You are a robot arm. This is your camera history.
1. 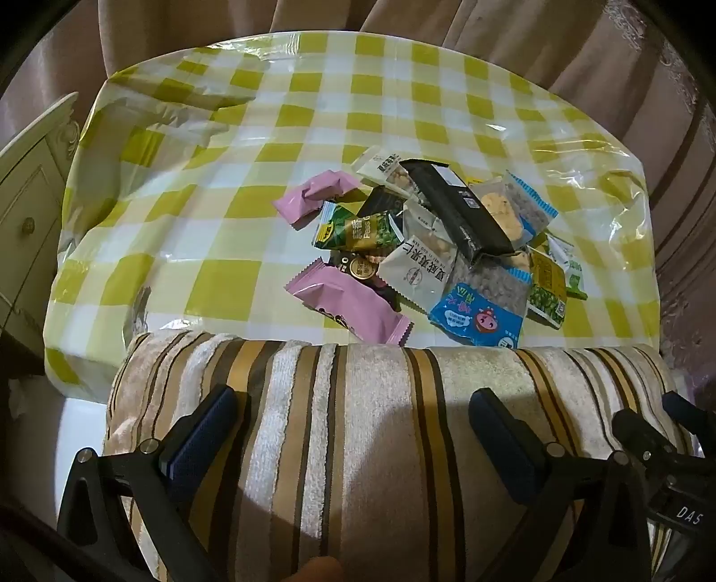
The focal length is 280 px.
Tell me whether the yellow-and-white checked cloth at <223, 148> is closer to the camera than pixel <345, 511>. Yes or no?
No.
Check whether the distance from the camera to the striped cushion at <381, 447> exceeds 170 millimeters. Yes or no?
No.
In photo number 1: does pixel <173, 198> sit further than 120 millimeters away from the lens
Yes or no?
Yes.
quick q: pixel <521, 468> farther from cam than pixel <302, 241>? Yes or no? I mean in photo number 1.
No.
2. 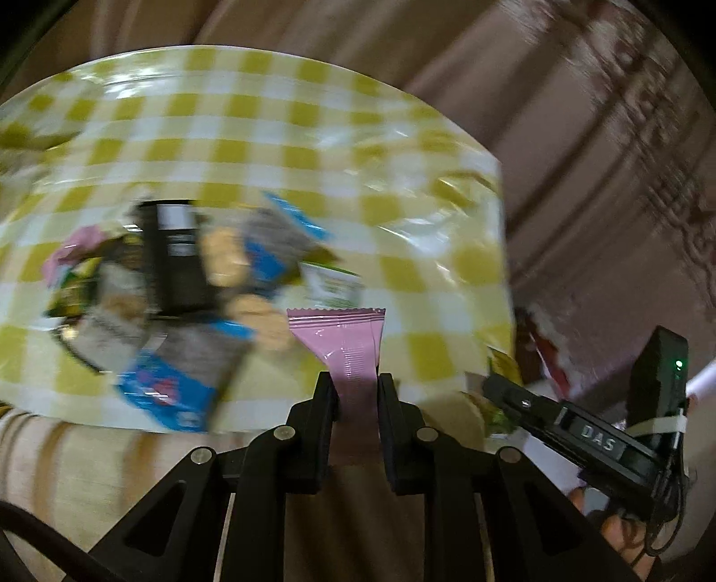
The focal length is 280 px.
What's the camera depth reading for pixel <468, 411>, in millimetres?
204 millimeters.
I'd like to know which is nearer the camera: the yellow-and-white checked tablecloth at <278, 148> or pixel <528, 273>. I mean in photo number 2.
The yellow-and-white checked tablecloth at <278, 148>.
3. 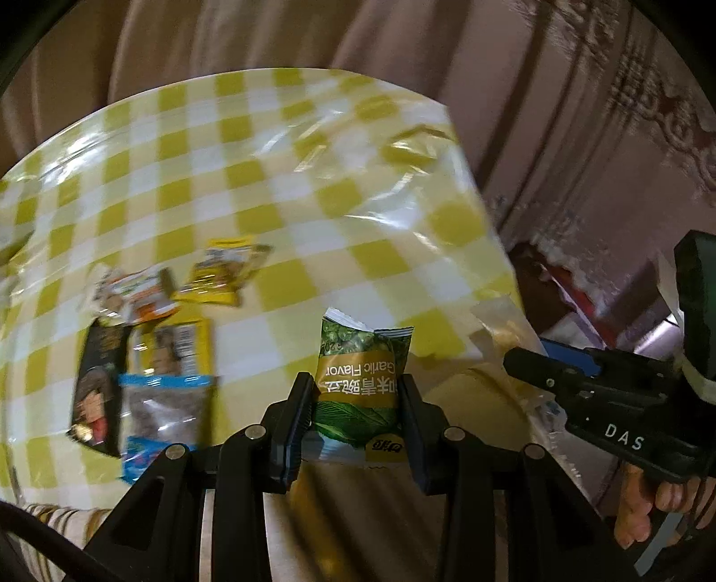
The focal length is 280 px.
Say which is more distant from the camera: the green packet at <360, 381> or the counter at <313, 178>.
The counter.
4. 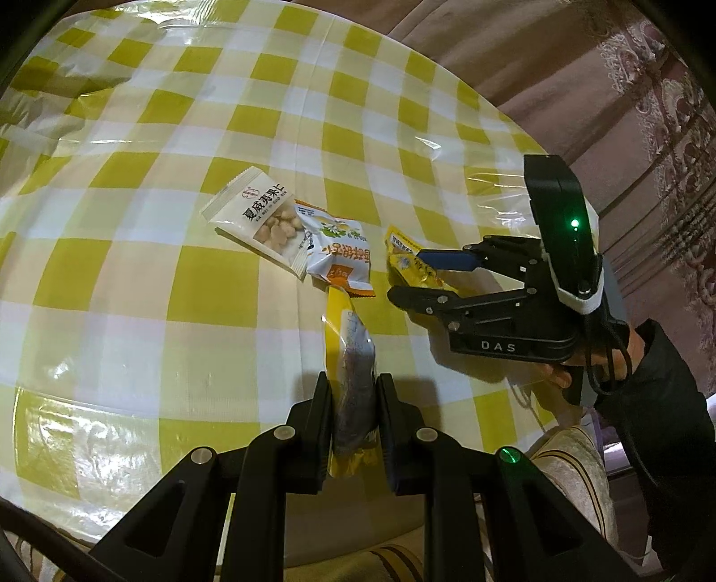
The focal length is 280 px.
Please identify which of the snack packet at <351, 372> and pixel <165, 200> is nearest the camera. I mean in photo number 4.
The snack packet at <351, 372>.
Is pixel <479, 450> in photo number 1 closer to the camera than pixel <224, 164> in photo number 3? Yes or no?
Yes.
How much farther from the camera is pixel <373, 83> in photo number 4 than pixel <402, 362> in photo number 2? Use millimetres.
46 millimeters.
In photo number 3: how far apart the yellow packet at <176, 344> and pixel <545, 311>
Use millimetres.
1655 millimeters.
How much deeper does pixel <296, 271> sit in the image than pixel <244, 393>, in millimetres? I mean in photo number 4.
44 millimeters.
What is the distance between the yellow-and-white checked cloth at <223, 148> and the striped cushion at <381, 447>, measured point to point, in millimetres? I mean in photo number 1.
415 millimeters.
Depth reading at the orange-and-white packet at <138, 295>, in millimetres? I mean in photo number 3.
200 millimeters.
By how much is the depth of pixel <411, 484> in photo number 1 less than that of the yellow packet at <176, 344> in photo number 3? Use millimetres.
119 millimeters.
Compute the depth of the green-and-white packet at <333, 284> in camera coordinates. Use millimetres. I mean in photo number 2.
256 millimeters.
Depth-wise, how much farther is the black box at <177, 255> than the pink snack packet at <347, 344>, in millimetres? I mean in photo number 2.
71 millimeters.
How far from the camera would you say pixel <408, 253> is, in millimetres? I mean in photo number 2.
366 millimeters.
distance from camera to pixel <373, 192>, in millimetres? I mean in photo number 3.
337 millimeters.
